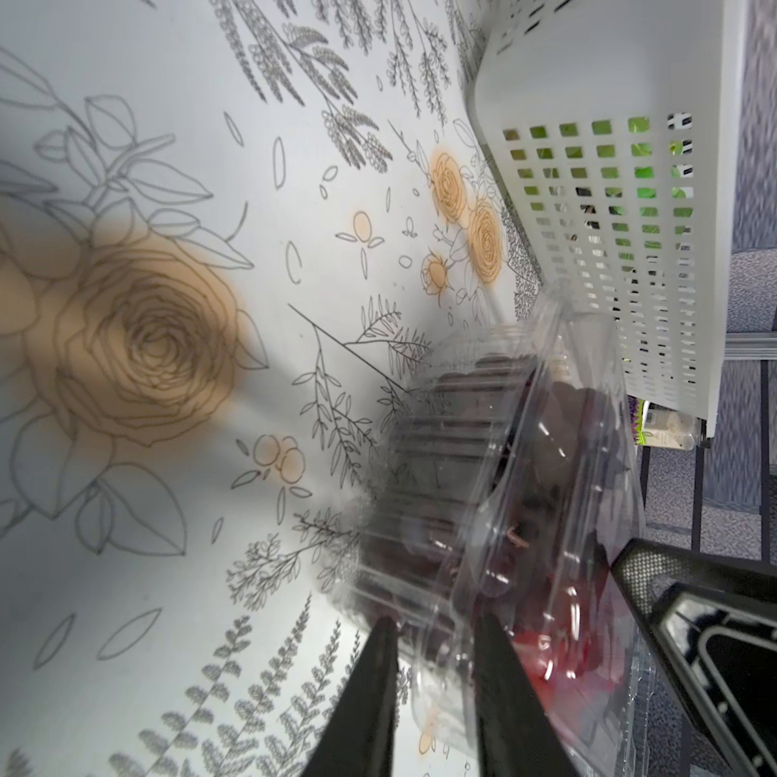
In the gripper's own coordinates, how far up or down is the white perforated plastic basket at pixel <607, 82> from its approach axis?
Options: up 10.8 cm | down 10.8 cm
up 10.8 cm
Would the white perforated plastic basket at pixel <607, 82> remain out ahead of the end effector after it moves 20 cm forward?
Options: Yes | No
No
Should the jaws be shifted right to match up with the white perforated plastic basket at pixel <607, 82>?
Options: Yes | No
Yes
